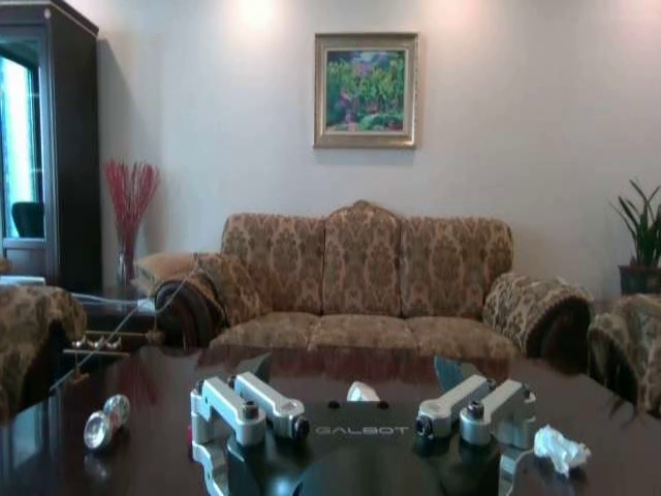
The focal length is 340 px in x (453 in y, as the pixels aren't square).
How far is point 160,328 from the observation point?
188.7 centimetres

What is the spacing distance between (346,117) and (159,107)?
1571 mm

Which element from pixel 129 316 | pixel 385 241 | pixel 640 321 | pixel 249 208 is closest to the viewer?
pixel 640 321

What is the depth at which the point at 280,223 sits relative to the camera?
246.7 centimetres

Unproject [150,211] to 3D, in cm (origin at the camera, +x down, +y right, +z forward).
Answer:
(-26.7, -155.7, 282.3)

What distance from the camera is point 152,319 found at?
6.353ft

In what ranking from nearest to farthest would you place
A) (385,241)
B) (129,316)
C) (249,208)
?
(129,316) < (385,241) < (249,208)

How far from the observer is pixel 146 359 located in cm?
127.1

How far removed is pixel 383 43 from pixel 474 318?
1.70m

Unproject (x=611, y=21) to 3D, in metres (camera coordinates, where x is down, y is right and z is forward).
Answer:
(-1.306, 2.088, 2.502)

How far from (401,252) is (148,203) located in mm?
2122

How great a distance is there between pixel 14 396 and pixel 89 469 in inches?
36.95

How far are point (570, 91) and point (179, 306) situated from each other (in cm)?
298.6

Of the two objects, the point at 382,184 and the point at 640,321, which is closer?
the point at 640,321

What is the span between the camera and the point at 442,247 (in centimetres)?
232.1

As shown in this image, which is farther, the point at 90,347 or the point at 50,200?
the point at 50,200

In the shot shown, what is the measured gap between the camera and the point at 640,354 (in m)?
1.39

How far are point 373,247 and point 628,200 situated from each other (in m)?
1.99

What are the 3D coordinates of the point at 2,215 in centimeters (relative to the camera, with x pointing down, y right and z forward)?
(-21.1, -247.1, 248.1)

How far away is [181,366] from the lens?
121.8 centimetres

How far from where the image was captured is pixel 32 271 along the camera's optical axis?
8.086 feet

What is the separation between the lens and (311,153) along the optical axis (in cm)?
271.5

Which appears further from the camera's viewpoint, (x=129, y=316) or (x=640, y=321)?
(x=129, y=316)
